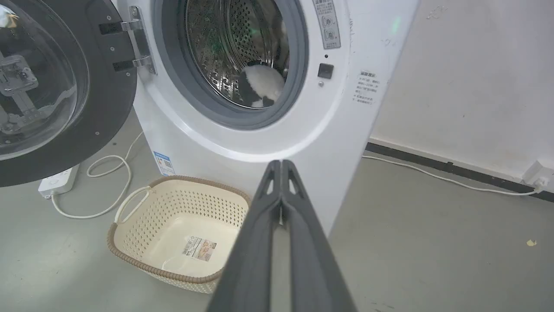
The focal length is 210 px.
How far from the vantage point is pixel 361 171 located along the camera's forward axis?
0.85 m

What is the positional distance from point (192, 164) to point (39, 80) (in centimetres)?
37.1

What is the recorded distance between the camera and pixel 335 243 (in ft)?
2.03

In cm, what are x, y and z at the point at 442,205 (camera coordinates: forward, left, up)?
(73.7, -60.0, -18.1)

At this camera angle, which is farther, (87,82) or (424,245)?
(424,245)

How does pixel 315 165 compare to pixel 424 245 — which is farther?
pixel 424 245

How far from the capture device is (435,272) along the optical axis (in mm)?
559

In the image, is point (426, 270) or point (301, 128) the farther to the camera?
point (426, 270)

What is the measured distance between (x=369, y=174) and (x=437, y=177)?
27.7cm

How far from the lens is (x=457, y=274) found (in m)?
0.56

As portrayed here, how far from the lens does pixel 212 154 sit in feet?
1.83

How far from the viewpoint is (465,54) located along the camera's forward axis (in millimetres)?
633

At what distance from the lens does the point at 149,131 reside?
0.62 metres

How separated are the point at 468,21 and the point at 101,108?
1002 millimetres

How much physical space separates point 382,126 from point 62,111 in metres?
0.97

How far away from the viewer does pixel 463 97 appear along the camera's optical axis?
69.7 centimetres

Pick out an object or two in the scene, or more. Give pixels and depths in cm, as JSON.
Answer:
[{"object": "white power strip", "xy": [58, 181], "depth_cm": 71.9}]

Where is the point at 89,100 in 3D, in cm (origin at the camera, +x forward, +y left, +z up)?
(42.8, 38.6, 11.2)
